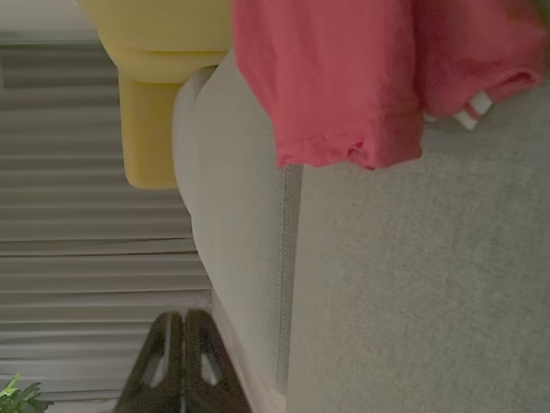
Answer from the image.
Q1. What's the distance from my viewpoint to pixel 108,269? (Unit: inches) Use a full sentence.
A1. Pixel 108,269 sits 142.8 in from the camera.

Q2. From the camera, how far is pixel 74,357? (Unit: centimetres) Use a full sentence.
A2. Pixel 74,357 appears at a camera distance of 370.6 cm.

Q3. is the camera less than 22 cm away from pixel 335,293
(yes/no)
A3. No.

